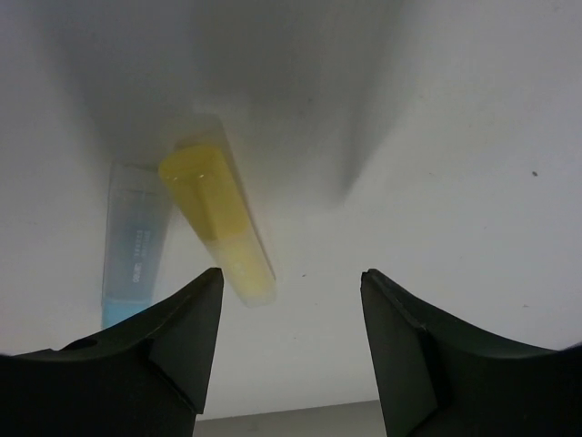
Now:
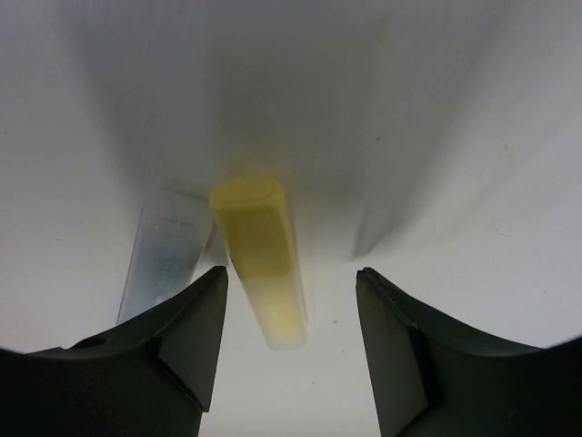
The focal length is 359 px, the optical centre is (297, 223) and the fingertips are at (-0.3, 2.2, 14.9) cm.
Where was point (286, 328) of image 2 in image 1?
[255, 284]
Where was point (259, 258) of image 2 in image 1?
[214, 220]
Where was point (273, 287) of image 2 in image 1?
[233, 245]
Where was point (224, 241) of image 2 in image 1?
[180, 210]
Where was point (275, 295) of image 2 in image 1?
[237, 253]
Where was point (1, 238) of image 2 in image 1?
out of view
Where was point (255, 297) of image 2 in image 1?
[219, 257]
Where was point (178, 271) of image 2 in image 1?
[150, 238]
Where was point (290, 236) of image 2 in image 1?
[238, 195]
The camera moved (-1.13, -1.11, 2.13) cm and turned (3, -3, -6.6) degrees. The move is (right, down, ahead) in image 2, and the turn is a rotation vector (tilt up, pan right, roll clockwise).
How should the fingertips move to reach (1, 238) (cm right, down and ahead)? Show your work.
Same point in image 1: out of view, so can't triangulate
Estimated depth ≈ 13.3 cm
Right of the camera = (x - centre x) · depth / focal length = (1 - 297) · 13.3 / 359 = -11.0 cm
Down from the camera = (y - centre y) · depth / focal length = (238 - 223) · 13.3 / 359 = 0.6 cm
Offset = (right, down, depth) - fingertips = (-11.0, 0.6, 13.3) - (-0.3, 2.2, 14.9) = (-10.7, -1.6, -1.6) cm
Between the fingers? no
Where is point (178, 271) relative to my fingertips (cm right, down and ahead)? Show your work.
Same point in image 1: (150, 238)
Lens distortion: small
Corrected for the turn = (150, 238) rotated by (-3, 3, 6.6) degrees = (169, 241)
Parallax in y = 241 - 271 = -30 px
Pixels from centre = 241 - 223 = 18 px
Depth = (focal length · move down - pixels from centre · move ahead) / parallax = (359 · (-1.11) - 18 · 2.13) / (-30) = (-398.49 - 38.34) / (-30) = -436.83 / (-30) = 14.6 cm
Right of the camera = (x - centre x) · depth / focal length = (178 - 297) · 14.6 / 359 = -4.8 cm
Down from the camera = (y - centre y) · depth / focal length = (271 - 223) · 14.6 / 359 = 2.0 cm
Offset = (right, down, depth) - fingertips = (-4.8, 2.0, 14.6) - (-0.3, 2.2, 14.9) = (-4.5, -0.2, -0.3) cm
Between the fingers? maybe
